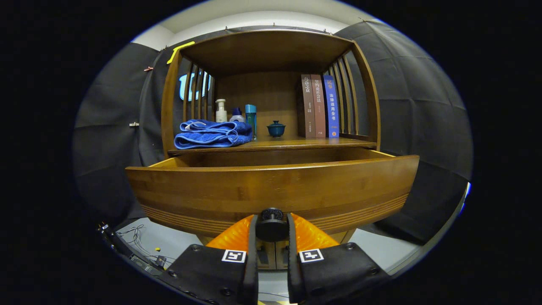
Range to pixel [211, 105]? Reply in plain English.
Answer: From the lens, pixel [211, 105] is about 54.5 cm away.
Range to the folded blue towel located at [212, 134]? Reply in plain English.
Answer: From the lens, the folded blue towel located at [212, 134] is about 28.8 cm away.
Range to the teal bottle located at [251, 118]? Reply in plain English.
Answer: From the lens, the teal bottle located at [251, 118] is about 46.8 cm away.
Range to the tabletop located at [296, 144]? Reply in plain English.
Answer: From the lens, the tabletop located at [296, 144] is about 29.1 cm away.
Range to the wooden cabinet located at [271, 55]? Reply in plain English.
Answer: From the lens, the wooden cabinet located at [271, 55] is about 37.7 cm away.
Range to the small lidded blue cup located at [276, 128]? Reply in plain English.
Answer: From the lens, the small lidded blue cup located at [276, 128] is about 49.6 cm away.
Looking at this photo, is pixel [322, 67] or the drawer located at [271, 190] farther from where the picture was taken? Reply in plain English.
Answer: Between pixel [322, 67] and the drawer located at [271, 190], the object deeper in the scene is pixel [322, 67].
